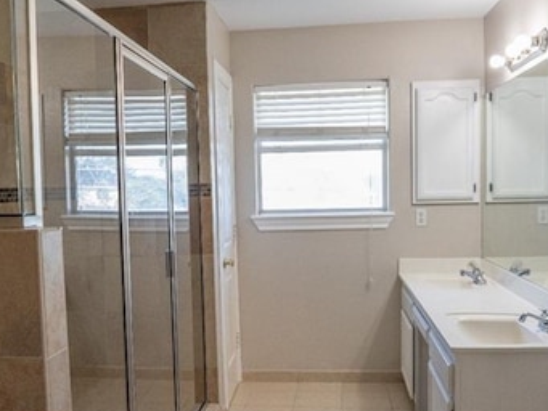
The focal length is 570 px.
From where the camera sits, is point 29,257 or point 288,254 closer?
point 29,257

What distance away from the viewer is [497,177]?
11.7 feet

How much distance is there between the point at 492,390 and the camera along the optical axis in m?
2.25

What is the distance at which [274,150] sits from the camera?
404cm

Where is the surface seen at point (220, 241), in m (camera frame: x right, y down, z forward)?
(-0.33, 0.23, 3.49)

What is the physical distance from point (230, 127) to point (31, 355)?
2.67 meters

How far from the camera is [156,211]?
109 inches

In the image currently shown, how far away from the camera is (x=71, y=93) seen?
2353 mm

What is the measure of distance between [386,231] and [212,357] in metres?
1.47

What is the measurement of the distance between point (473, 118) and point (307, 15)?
4.25ft

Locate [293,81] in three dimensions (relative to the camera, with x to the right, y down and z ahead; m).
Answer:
(0.13, -0.85, 3.99)

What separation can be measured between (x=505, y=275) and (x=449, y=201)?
703 millimetres

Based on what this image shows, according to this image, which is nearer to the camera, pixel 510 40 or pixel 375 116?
pixel 510 40

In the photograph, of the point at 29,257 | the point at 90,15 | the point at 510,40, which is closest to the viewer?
the point at 29,257

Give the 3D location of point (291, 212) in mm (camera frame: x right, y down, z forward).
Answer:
(120, 55, 4029)

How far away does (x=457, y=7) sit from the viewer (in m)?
3.65

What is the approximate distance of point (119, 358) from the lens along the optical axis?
2345 millimetres

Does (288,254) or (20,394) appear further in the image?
(288,254)

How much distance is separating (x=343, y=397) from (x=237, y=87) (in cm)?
224

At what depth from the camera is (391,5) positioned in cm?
357

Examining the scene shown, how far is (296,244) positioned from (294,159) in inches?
23.6

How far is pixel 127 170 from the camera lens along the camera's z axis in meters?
2.39

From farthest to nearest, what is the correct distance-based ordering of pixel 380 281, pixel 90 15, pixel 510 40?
pixel 380 281, pixel 510 40, pixel 90 15
